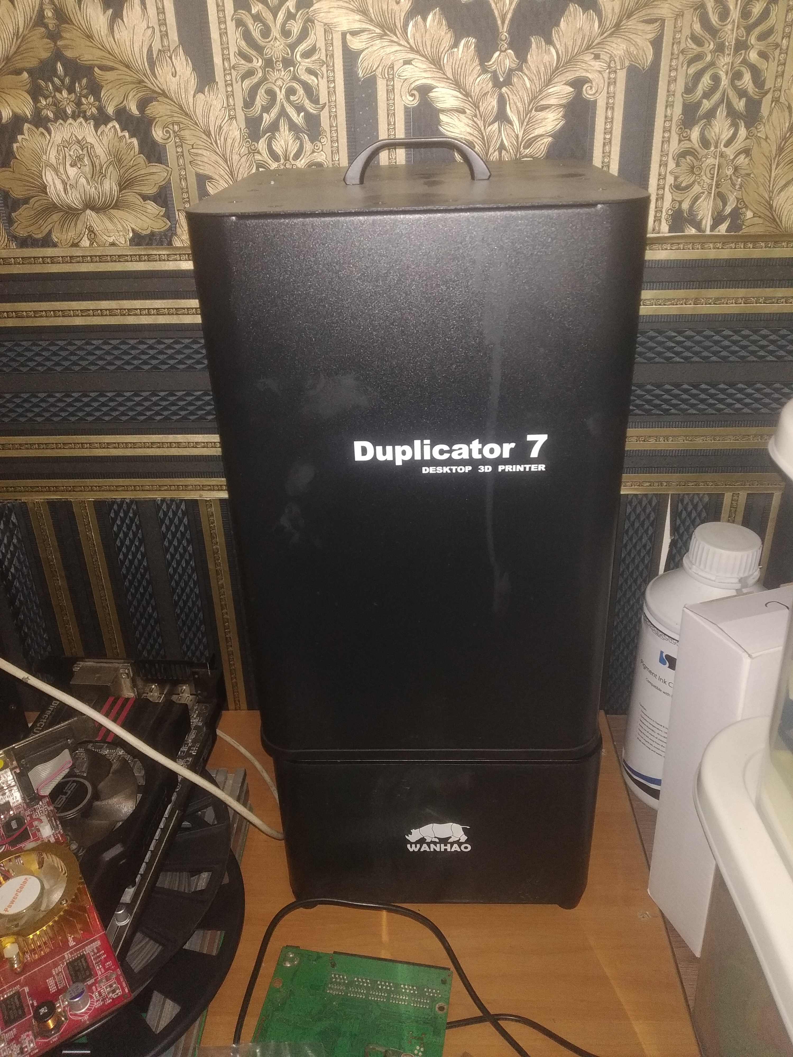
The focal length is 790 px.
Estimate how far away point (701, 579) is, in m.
0.526
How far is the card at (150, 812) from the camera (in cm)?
45.1
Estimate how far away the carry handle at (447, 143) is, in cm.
40.0
